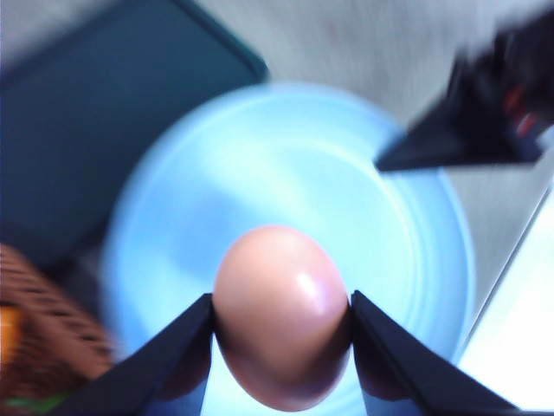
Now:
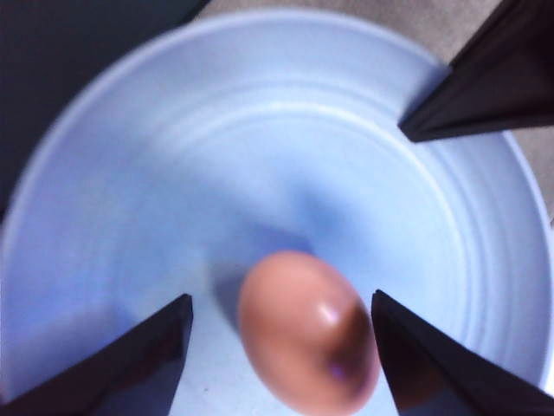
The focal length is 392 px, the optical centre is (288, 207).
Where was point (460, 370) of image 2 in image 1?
on the gripper
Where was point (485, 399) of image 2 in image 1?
on the gripper
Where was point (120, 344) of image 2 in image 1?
on the gripper
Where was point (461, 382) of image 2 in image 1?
on the gripper
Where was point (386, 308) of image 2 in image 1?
on the gripper
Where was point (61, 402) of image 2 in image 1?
on the gripper
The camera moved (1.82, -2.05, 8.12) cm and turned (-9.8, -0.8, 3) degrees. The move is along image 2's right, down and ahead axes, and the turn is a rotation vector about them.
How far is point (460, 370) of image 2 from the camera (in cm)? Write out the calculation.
Same point in image 1: it moves with the camera, so can't triangulate
Depth ~ 7.9 cm
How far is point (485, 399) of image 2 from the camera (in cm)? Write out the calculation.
Same point in image 1: it moves with the camera, so can't triangulate
Depth ~ 6.9 cm
